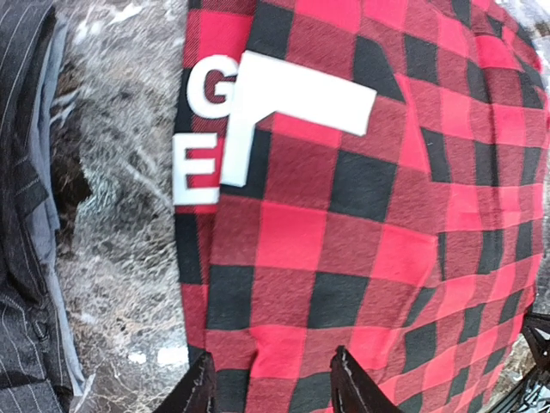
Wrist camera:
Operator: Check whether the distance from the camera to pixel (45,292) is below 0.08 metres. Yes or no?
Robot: No
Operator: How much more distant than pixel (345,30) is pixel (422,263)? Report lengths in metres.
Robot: 0.022 metres
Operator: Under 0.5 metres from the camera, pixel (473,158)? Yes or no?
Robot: Yes
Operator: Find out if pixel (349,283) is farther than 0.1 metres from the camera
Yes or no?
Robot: Yes
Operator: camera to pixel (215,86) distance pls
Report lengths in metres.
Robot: 0.145 metres
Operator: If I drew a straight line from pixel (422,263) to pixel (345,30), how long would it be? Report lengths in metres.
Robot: 0.150 metres
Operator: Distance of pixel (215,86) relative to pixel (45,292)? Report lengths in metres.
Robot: 0.138 metres
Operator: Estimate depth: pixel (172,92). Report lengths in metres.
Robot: 0.149 metres
